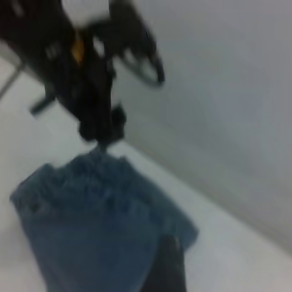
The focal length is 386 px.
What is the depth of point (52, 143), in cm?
70.6
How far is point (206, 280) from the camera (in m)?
0.612
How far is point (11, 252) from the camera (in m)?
0.590
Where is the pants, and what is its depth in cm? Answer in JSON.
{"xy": [89, 236], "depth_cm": 58.8}
